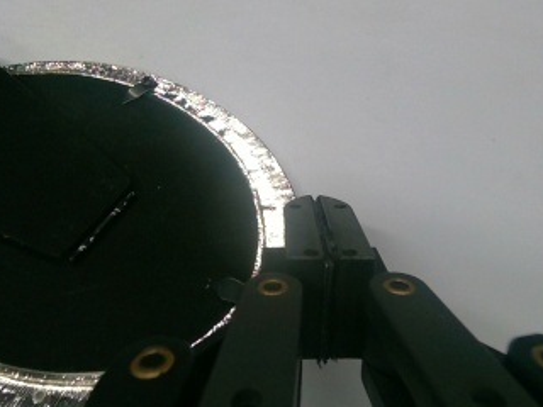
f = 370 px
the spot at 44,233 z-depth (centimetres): 11
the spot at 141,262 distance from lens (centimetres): 10
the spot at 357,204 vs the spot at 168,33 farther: spot at 168,33
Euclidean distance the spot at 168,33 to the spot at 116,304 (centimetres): 15
